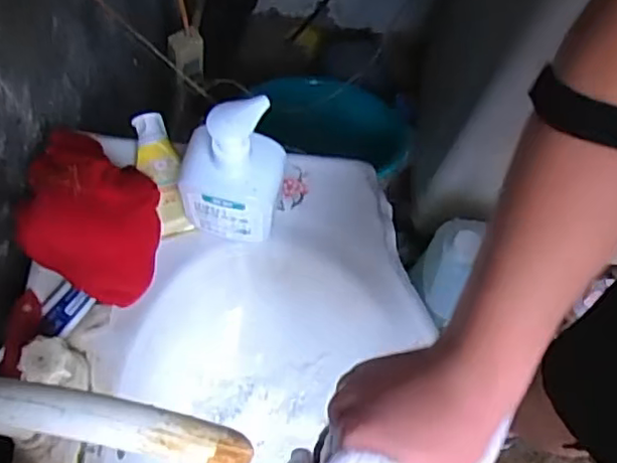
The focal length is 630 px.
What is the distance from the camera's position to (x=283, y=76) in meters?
1.474

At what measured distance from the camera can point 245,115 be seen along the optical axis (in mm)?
448

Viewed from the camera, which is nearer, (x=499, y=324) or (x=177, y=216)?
(x=499, y=324)

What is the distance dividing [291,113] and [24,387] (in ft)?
3.725

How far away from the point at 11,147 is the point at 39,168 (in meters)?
0.029

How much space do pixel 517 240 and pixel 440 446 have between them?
0.393 ft

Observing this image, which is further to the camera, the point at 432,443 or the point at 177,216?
the point at 177,216

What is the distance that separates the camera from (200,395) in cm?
65.6

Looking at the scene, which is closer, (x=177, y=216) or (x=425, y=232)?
(x=177, y=216)

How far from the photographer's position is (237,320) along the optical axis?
65.1 centimetres

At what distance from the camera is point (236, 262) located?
62.4 cm

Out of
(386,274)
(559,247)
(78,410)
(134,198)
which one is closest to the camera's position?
(78,410)

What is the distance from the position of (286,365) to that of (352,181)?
0.675 ft

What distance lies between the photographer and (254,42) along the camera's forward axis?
1.464m

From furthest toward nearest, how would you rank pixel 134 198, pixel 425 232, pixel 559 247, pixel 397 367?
1. pixel 425 232
2. pixel 134 198
3. pixel 397 367
4. pixel 559 247

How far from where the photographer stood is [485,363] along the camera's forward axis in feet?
1.163

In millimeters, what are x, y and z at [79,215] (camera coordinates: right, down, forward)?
(-195, -13, 526)

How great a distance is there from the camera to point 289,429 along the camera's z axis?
65.3cm

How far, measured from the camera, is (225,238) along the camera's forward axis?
0.604 m

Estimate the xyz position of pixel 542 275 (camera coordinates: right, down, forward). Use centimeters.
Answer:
(12.8, 2.4, 34.9)

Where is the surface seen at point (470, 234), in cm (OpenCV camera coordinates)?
(26.6, 0.4, 104.4)

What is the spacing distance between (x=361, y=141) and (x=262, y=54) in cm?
31.9

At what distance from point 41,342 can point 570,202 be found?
395 mm
